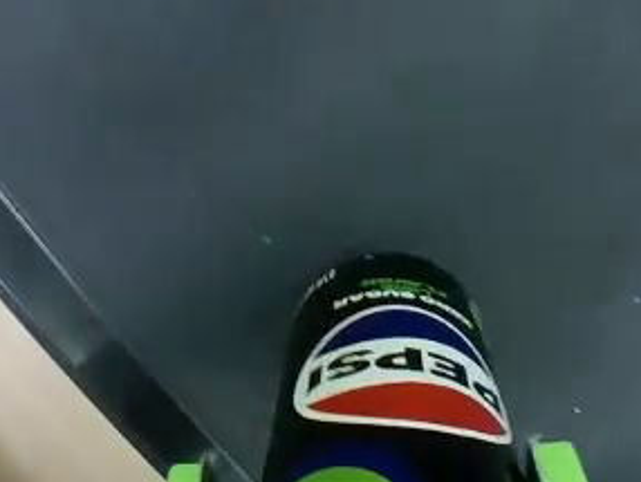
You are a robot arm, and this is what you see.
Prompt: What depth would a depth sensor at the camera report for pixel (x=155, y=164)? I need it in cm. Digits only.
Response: 21.1

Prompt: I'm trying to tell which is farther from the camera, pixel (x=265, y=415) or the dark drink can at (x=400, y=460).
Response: pixel (x=265, y=415)

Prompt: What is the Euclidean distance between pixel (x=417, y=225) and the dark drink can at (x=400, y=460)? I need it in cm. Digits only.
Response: 10.6

